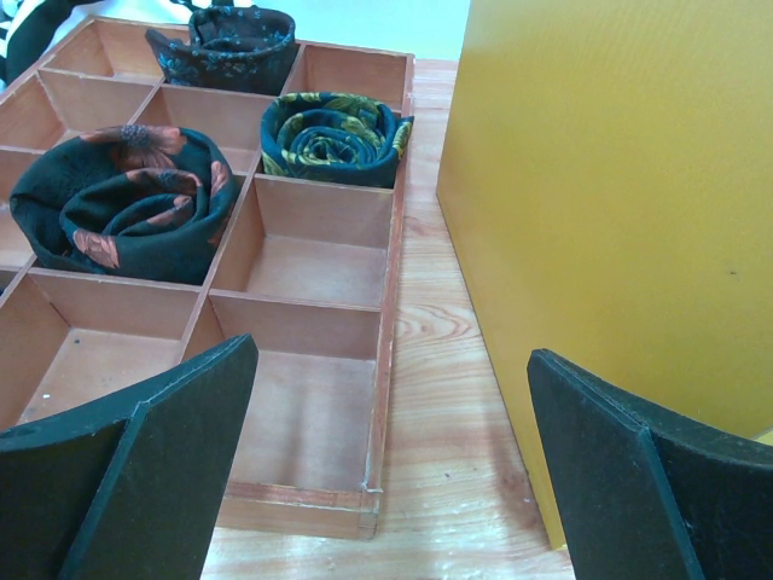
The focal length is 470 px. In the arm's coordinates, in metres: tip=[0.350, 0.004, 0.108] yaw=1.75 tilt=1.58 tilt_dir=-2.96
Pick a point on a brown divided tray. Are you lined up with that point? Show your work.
Brown divided tray: pixel (302, 277)
Going straight down, the gripper lands at: (384, 418)
Error right in the picture ≈ -0.053 m
Error up in the picture ≈ 0.108 m
Picture right, in the arm's axes = (cos(yaw), sin(yaw)) = (cos(1.75), sin(1.75)) = (-0.178, 0.984)
Picture up, in the arm's axes = (-sin(yaw), cos(yaw)) = (-0.984, -0.178)
Move = error right × picture right + error up × picture up = -0.053 × (-0.178, 0.984) + 0.108 × (-0.984, -0.178) = (-0.097, -0.071) m
New position = tip + move = (0.350, 0.004) + (-0.097, -0.071) = (0.253, -0.067) m
Length of the move = √((-0.097)² + (-0.071)²) = 0.120 m
Lined up (within 0.02 m)? 0.120 ≥ 0.02, so no
